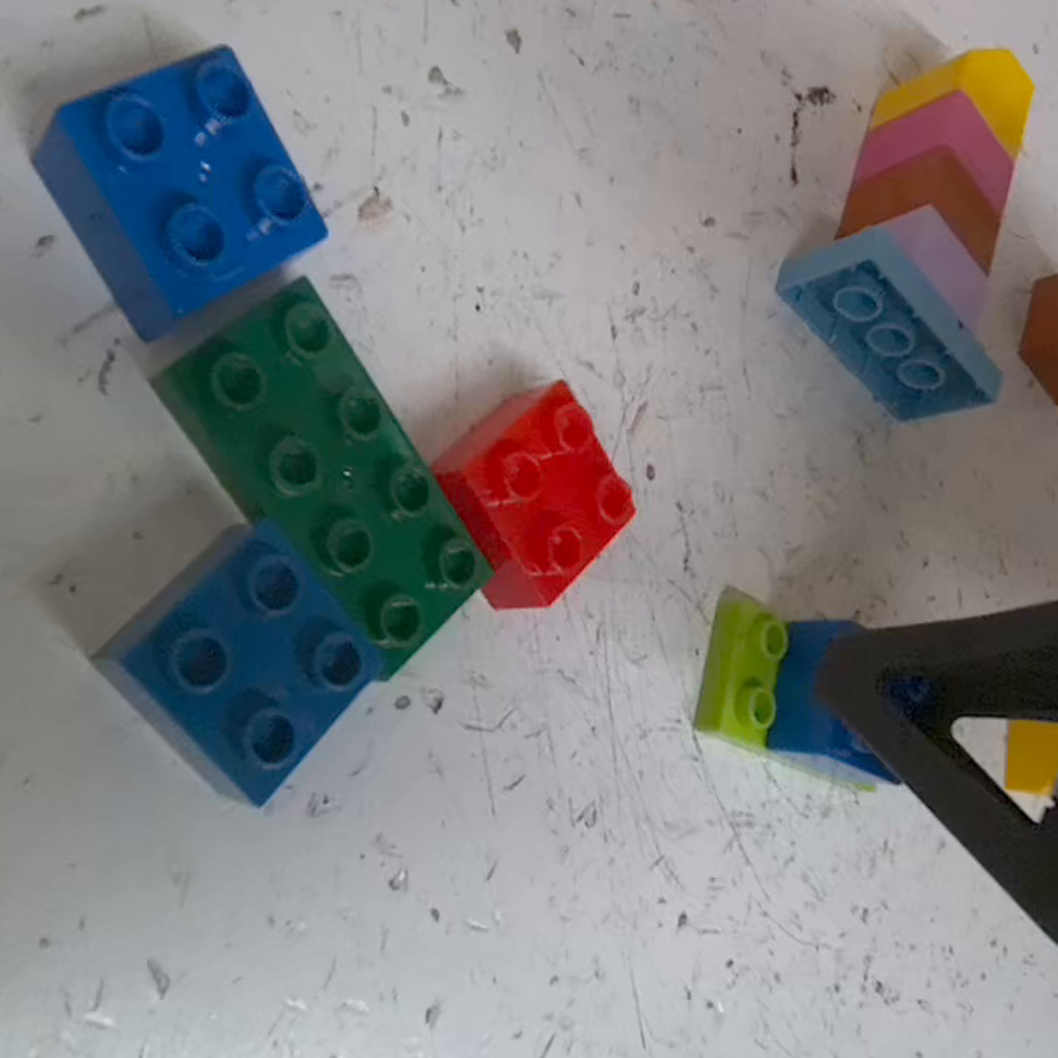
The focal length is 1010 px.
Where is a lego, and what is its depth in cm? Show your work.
Position in the image: (164, 159)
Edge pixels: (79, 240), (271, 127)
Apparent span = sqrt((271 - 79)**2 + (240 - 127)**2) = 223 px
Physical span ~ 3.5 cm
Distance from the camera = focal length * physical span / apparent span = 1010 * 3.5 / 223 = 15.9 cm
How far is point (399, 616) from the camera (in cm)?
18.7
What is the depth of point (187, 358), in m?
0.166
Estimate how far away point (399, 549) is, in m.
0.188
